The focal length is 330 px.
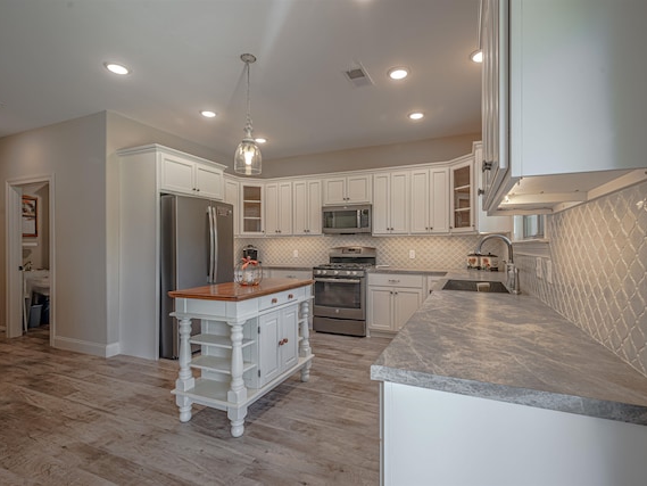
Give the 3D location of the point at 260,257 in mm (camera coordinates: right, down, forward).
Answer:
(-1078, 257, 5724)

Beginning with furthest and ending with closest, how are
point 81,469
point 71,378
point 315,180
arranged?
1. point 315,180
2. point 71,378
3. point 81,469

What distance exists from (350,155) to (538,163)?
4.48 m

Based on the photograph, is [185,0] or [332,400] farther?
[332,400]

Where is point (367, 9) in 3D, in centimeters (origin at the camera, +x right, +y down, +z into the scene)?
(28, -144, 202)

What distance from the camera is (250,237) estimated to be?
541cm

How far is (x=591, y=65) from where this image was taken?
68 centimetres

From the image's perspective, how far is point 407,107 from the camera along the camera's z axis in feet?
11.4

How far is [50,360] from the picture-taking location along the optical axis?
3602mm

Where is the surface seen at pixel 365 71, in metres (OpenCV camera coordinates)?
(0.36, -1.44, 2.74)

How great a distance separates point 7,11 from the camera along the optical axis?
214cm

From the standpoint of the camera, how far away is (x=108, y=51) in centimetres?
254

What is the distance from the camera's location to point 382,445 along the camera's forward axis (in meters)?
0.88

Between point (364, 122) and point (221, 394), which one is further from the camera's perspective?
point (364, 122)

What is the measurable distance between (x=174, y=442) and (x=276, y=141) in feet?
12.3

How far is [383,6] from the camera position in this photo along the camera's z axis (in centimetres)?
199

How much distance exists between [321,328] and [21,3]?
4053 millimetres

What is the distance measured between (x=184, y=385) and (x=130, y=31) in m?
2.46

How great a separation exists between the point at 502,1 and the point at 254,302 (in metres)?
2.01

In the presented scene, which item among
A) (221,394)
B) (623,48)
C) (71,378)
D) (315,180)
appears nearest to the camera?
(623,48)

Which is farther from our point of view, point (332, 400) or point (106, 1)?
point (332, 400)

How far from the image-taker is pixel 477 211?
11.9 ft

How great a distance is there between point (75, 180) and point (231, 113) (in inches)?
78.5
